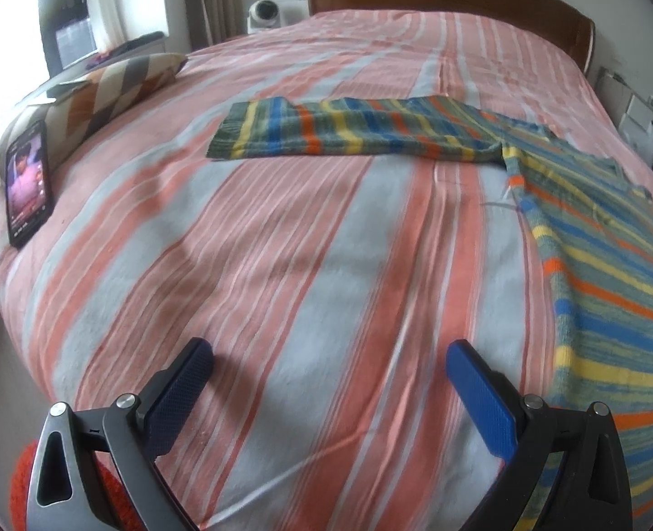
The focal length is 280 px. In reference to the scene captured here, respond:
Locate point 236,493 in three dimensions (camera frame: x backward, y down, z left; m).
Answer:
(-0.074, 0.085, 0.033)

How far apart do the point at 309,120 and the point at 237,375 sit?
7.70 inches

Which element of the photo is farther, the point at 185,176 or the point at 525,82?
the point at 525,82

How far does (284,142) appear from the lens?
187 mm

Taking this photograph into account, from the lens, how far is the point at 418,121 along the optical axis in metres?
0.22

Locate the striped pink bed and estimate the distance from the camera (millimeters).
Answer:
[284,255], 129 millimeters

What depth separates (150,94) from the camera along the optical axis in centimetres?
32.2

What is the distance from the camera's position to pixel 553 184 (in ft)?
0.53

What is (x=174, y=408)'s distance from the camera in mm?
70

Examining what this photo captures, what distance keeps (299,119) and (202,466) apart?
0.24 meters

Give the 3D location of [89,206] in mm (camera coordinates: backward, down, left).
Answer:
(-150, -43, 177)

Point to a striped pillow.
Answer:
[112,91]

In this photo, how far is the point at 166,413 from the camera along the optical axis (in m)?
0.06

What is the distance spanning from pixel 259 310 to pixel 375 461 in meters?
0.08

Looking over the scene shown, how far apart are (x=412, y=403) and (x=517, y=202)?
5.86 inches

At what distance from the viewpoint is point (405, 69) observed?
1.164 ft

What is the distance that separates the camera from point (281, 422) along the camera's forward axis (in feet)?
0.30

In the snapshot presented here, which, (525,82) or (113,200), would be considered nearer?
(113,200)

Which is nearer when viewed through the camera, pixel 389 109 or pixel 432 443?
pixel 432 443

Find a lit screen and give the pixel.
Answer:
[29, 183]
